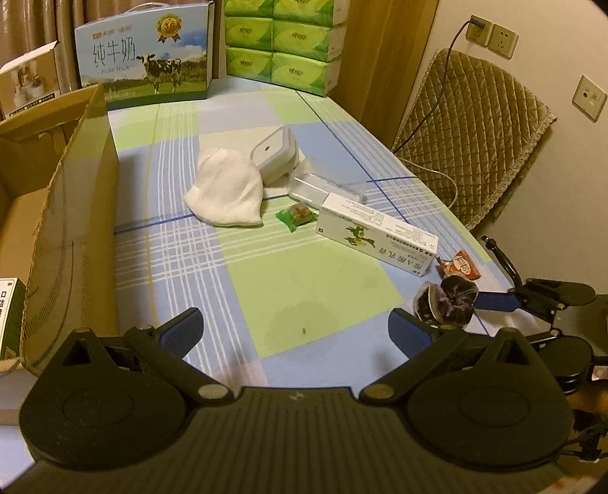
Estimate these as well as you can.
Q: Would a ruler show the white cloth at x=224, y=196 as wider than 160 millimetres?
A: No.
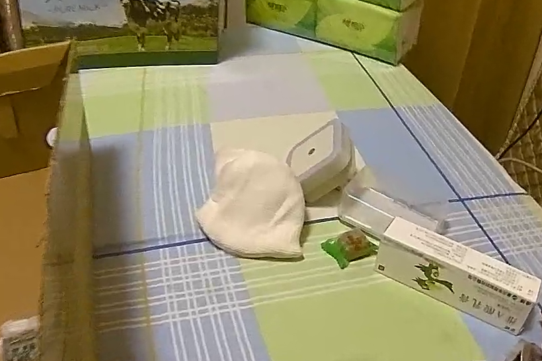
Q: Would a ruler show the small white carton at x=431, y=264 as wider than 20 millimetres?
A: Yes.
